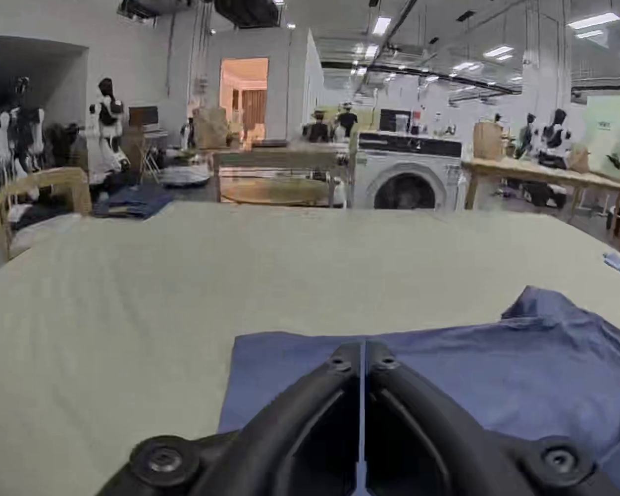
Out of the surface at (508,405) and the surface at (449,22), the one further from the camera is the surface at (449,22).
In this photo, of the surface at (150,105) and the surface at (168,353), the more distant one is the surface at (150,105).
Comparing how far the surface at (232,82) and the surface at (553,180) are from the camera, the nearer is the surface at (553,180).
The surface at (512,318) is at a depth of 37 cm.
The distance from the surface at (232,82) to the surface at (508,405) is 709 cm.
